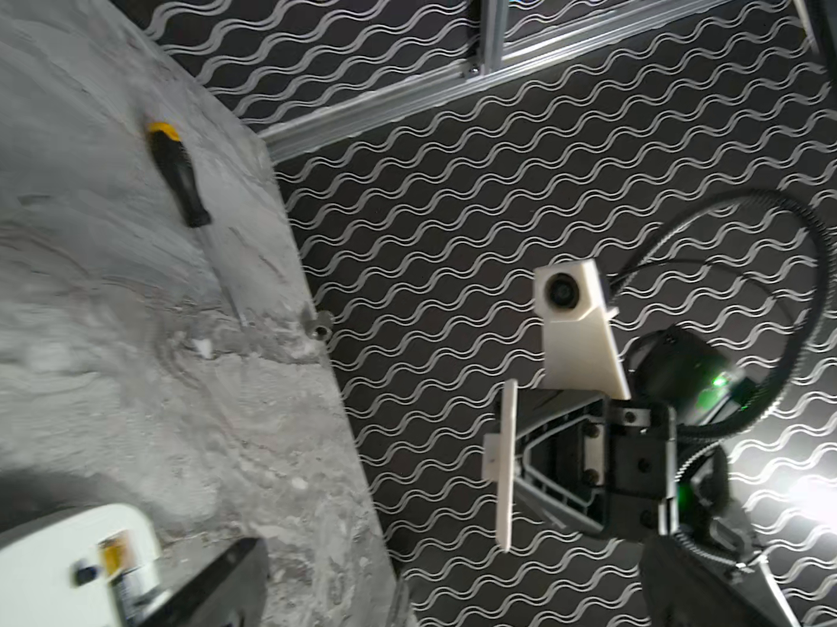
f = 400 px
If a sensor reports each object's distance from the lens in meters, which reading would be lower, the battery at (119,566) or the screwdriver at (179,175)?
the battery
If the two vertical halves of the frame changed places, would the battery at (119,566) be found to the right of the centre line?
yes
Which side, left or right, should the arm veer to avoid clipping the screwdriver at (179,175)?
right
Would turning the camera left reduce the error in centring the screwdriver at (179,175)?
yes
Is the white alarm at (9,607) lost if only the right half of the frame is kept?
yes
